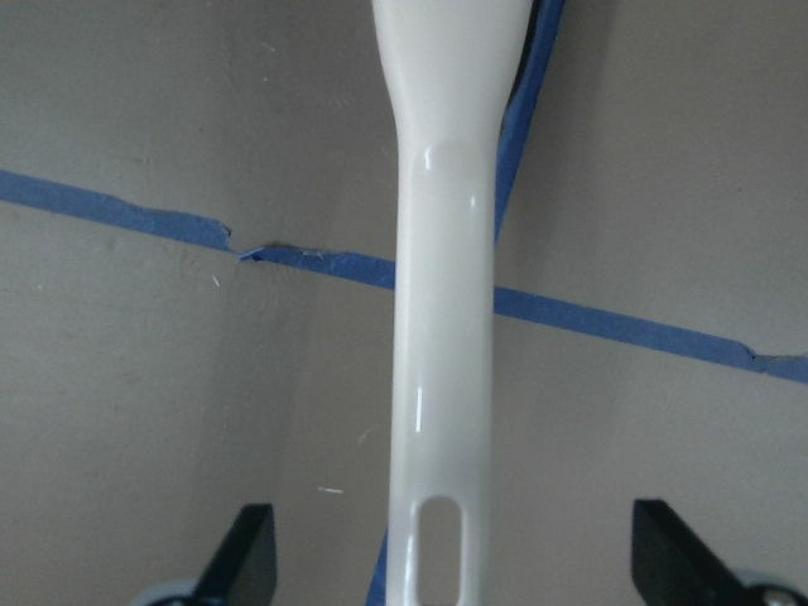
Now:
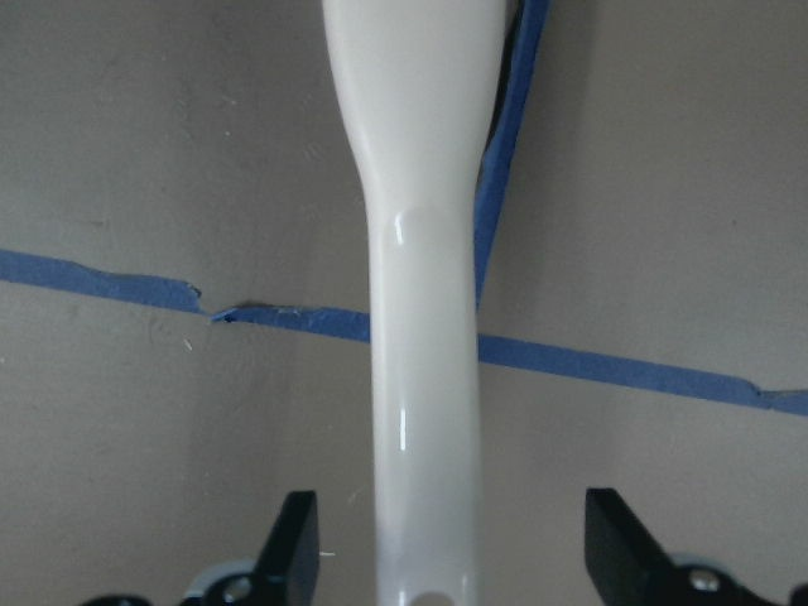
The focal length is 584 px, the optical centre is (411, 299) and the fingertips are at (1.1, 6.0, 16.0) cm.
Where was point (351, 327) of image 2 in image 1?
[370, 273]
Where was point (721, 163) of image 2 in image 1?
[729, 132]
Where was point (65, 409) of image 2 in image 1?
[96, 338]
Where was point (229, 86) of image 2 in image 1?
[269, 34]
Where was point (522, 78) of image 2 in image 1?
[545, 40]
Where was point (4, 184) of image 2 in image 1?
[53, 118]
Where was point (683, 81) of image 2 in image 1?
[698, 51]
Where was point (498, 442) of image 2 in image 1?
[503, 390]
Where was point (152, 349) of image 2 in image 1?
[182, 283]
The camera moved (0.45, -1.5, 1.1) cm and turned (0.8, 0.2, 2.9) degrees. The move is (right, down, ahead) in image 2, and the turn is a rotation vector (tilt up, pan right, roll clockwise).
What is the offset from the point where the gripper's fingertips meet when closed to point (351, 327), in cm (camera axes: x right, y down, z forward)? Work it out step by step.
Same point in image 1: (370, 273)
Lens distortion: small
Corrected for the turn = (370, 273) rotated by (-0.8, -0.2, -2.9) degrees = (367, 283)
Shift in y = 283 - 327 = -44 px
Pixels from centre = 283 - 299 = -16 px
Depth = (focal length · move down - pixels from centre · move ahead) / shift = (584 · (-1.5) - (-16) · 1.1) / (-44) = (-876 - (-17.6)) / (-44) = -858.4 / (-44) = 19.5 cm
Right of the camera = (x - centre x) · depth / focal length = (351 - 411) · 19.5 / 584 = -2.0 cm
Down from the camera = (y - centre y) · depth / focal length = (327 - 299) · 19.5 / 584 = 0.9 cm
Offset = (right, down, depth) - fingertips = (-2.0, 0.9, 19.5) - (1.1, 6.0, 16.0) = (-3.1, -5.1, 3.5) cm
Between the fingers? no
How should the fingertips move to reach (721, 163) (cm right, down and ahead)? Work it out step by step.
Same point in image 1: (729, 132)
Lens distortion: small
Corrected for the turn = (729, 132) rotated by (-0.8, -0.2, -2.9) degrees = (716, 125)
Shift in y = 125 - 163 = -38 px
Pixels from centre = 125 - 299 = -174 px
Depth = (focal length · move down - pixels from centre · move ahead) / shift = (584 · (-1.5) - (-174) · 1.1) / (-38) = (-876 - (-191.4)) / (-38) = -684.6 / (-38) = 18.0 cm
Right of the camera = (x - centre x) · depth / focal length = (721 - 411) · 18.0 / 584 = 9.6 cm
Down from the camera = (y - centre y) · depth / focal length = (163 - 299) · 18.0 / 584 = -4.2 cm
Offset = (right, down, depth) - fingertips = (9.6, -4.2, 18.0) - (1.1, 6.0, 16.0) = (8.5, -10.2, 2.0) cm
Between the fingers? no
